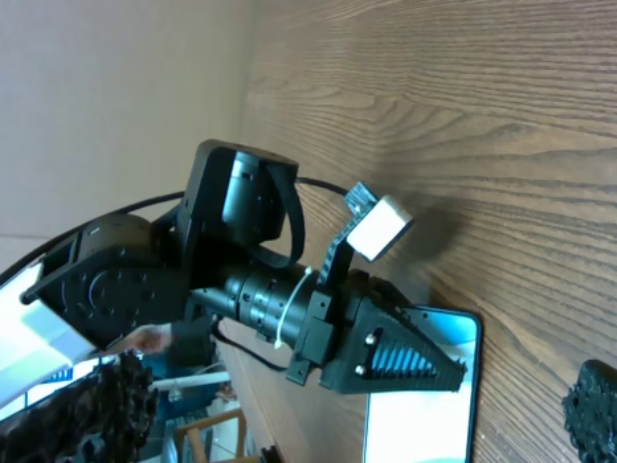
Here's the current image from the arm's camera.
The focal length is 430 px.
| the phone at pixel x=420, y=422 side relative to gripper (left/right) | Right |
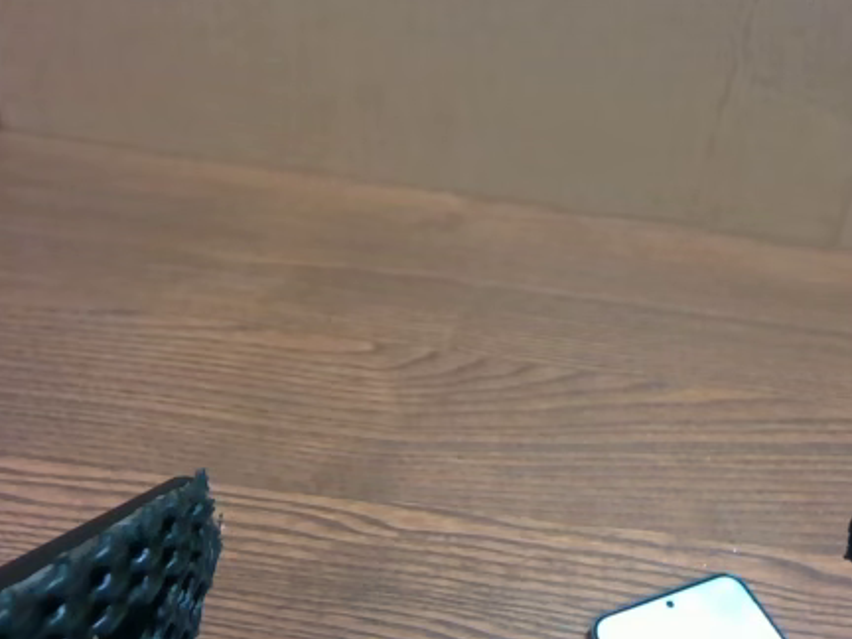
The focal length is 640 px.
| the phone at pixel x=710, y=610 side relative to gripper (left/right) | Right |
